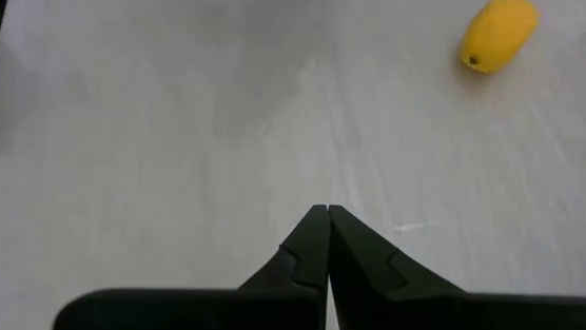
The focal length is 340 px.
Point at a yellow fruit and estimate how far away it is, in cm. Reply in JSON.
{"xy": [503, 24], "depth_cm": 24.8}
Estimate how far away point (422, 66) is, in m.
0.282
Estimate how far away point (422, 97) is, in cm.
26.9
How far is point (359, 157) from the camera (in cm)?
24.7
